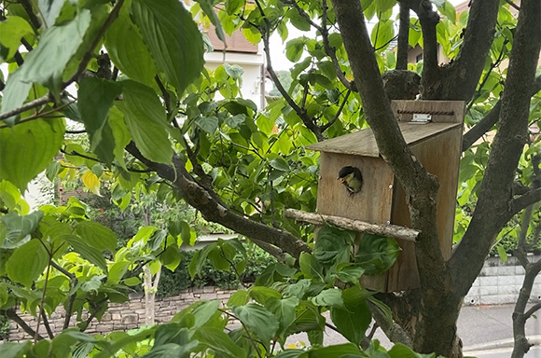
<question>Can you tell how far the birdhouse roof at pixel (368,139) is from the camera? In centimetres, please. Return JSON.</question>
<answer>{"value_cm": 109.8}</answer>
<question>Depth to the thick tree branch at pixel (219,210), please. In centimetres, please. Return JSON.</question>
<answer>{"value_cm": 109.7}</answer>
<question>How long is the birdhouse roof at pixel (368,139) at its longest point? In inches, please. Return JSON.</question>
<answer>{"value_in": 8.8}</answer>
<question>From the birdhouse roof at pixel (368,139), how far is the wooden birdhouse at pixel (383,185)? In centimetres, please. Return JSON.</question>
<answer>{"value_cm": 7.5}</answer>
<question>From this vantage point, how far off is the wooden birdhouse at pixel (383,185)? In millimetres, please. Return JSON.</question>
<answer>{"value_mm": 1069}</answer>
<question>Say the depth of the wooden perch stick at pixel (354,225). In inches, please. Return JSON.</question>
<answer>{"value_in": 41.9}</answer>
